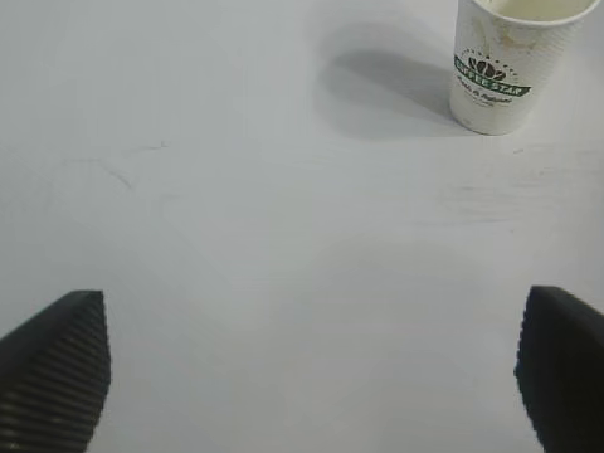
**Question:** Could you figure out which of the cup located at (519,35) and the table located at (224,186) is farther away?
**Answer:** the table

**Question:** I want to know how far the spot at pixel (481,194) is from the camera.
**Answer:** 0.431 m

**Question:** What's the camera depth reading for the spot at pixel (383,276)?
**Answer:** 0.401 m

